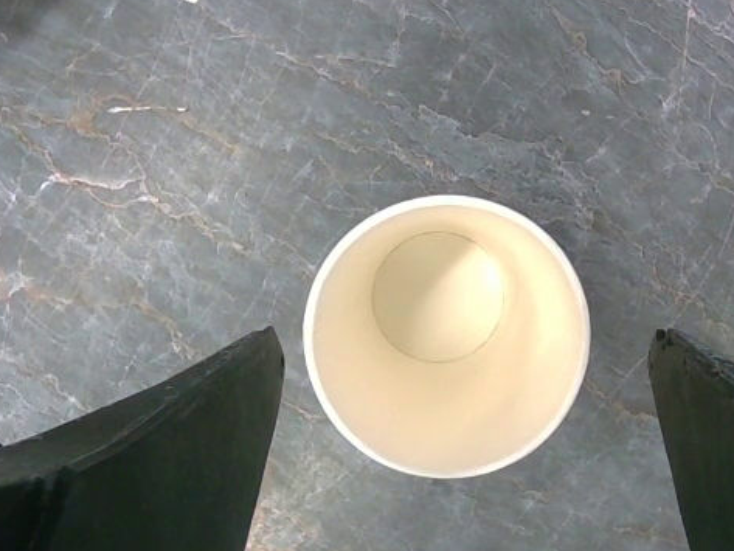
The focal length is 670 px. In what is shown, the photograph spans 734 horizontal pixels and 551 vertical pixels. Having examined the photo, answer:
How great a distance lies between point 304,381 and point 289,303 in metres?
0.04

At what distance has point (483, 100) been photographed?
0.30 metres

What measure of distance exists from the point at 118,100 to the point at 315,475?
0.19 metres

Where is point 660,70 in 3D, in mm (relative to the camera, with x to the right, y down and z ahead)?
(138, -97, 297)

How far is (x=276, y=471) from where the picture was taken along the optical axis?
12.96 inches

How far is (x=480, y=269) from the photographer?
305 mm

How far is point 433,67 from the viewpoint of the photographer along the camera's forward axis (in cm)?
30.6

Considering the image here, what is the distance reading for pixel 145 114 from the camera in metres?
0.32

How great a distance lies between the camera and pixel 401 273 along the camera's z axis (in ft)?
1.02

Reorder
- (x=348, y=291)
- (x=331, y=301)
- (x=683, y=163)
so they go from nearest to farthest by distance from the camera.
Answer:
(x=331, y=301) < (x=348, y=291) < (x=683, y=163)

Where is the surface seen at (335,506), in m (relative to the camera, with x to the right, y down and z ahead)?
(-0.014, 0.111, 0.329)

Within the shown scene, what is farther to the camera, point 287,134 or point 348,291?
point 287,134

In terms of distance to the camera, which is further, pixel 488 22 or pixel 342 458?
pixel 342 458

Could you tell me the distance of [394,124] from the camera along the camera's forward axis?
310 mm

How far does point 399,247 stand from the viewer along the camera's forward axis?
0.31 metres

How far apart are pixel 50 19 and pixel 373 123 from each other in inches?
5.81

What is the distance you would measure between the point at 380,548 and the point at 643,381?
0.497 ft

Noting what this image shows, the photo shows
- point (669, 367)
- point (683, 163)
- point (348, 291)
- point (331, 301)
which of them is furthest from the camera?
point (683, 163)

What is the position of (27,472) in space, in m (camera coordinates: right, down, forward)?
(-0.036, 0.021, 0.078)

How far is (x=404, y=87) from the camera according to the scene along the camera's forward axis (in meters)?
0.31

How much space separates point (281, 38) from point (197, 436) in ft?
0.79

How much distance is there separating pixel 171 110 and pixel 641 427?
0.874 ft

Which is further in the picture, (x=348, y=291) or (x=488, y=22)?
(x=488, y=22)
